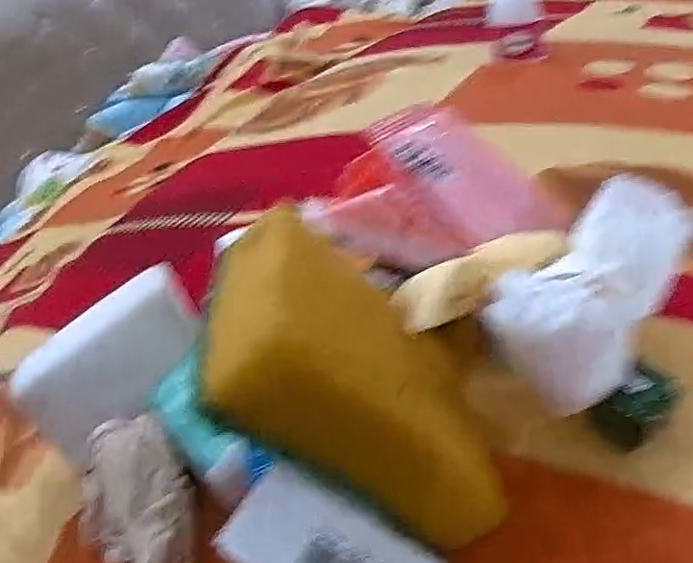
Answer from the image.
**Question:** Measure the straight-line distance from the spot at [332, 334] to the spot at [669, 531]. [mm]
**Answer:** About 114 millimeters apart.

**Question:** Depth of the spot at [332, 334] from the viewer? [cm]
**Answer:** Depth: 12.7 centimeters.

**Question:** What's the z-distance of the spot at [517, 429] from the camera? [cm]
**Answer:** Close to 19.2 centimeters.

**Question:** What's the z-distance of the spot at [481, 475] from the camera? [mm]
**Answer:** Approximately 149 millimeters.

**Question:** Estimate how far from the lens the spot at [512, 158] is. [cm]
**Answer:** That's 35.9 centimeters.

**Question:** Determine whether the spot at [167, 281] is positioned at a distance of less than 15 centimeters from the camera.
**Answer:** No.

